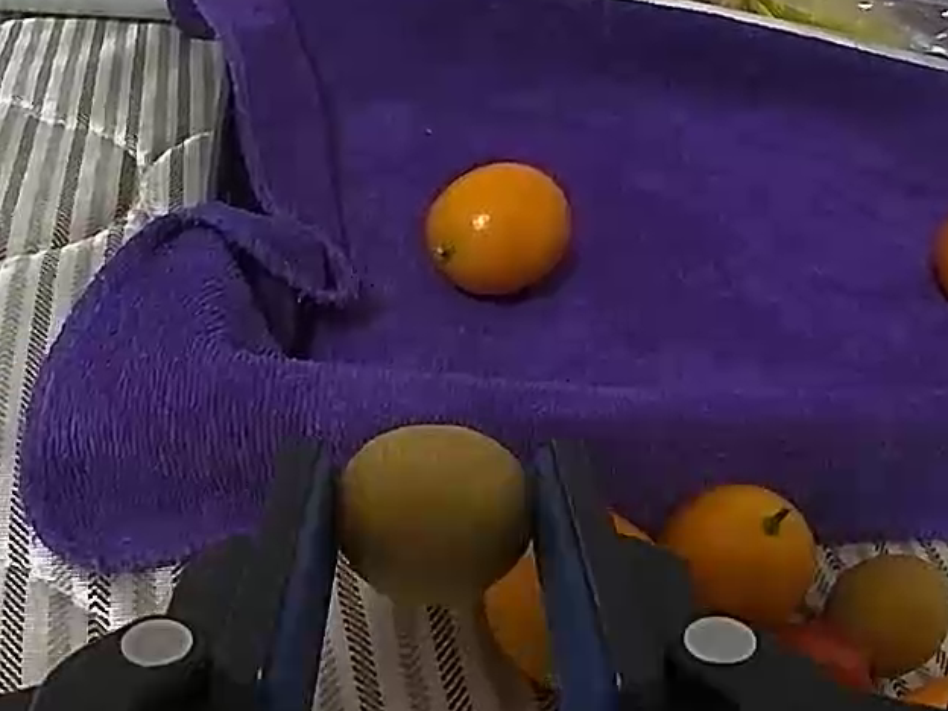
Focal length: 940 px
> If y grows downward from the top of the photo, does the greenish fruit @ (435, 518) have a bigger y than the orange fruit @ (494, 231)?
yes
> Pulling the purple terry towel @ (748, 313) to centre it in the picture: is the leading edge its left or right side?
left
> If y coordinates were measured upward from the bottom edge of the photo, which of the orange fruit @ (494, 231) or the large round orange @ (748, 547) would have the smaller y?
the large round orange
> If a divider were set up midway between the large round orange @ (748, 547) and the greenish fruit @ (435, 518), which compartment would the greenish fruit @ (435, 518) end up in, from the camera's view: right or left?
left
